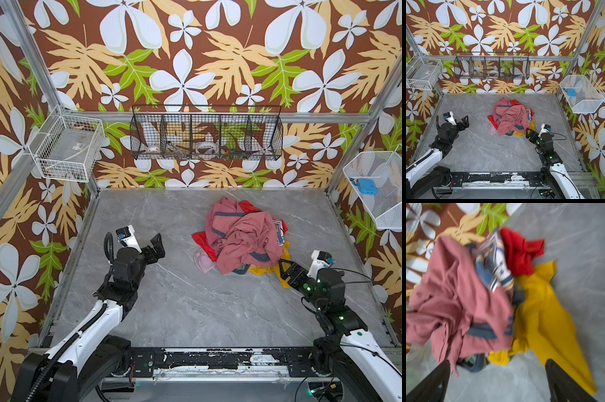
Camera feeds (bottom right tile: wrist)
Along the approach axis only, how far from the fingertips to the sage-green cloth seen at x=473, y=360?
101 mm
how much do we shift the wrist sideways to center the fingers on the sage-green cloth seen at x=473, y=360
48 mm left
